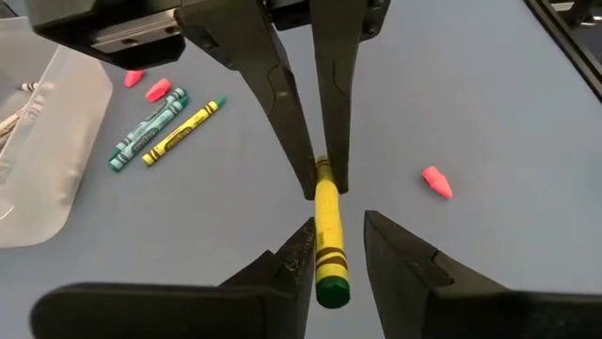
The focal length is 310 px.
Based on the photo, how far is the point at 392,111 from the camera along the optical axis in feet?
0.859

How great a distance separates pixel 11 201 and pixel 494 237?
30.3 centimetres

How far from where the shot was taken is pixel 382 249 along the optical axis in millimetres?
82

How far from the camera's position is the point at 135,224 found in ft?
0.725

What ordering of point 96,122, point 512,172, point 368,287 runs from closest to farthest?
point 368,287
point 512,172
point 96,122

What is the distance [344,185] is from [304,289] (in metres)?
0.062

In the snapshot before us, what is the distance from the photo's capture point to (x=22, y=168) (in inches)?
7.36

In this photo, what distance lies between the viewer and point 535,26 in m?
0.311

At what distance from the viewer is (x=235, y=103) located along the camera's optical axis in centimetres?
27.7

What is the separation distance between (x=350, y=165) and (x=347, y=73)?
0.134 m

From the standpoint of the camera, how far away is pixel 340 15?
0.334 ft

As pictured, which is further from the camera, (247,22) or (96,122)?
(96,122)

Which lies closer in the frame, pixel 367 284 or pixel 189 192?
pixel 367 284

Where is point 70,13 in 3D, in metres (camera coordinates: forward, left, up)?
(0.102, 0.079, 0.054)

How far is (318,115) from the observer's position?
264 mm

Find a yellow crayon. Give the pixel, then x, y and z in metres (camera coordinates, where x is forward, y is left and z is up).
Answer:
(326, 240), at (0.085, -0.006, -0.019)

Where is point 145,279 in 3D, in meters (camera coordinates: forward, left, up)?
(0.200, 0.105, -0.071)

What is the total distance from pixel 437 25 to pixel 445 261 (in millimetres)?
325
